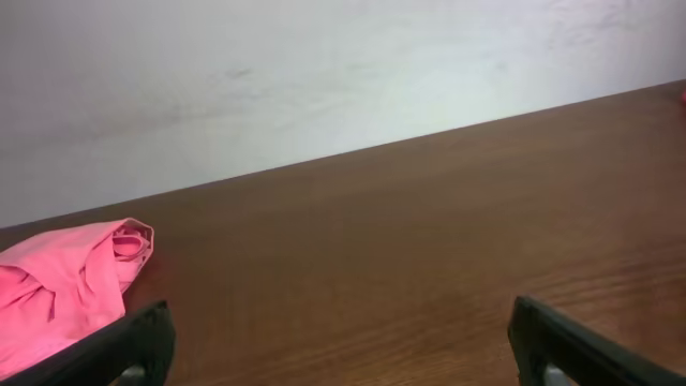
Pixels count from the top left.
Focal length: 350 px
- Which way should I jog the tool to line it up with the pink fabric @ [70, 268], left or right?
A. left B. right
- A. left
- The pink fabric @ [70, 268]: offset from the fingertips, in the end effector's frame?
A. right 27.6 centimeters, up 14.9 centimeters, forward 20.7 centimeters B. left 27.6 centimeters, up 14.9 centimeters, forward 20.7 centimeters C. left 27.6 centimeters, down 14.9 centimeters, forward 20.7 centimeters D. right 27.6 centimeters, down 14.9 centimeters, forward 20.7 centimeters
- C. left 27.6 centimeters, down 14.9 centimeters, forward 20.7 centimeters
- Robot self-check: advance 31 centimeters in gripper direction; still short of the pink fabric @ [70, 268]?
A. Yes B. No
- B. No
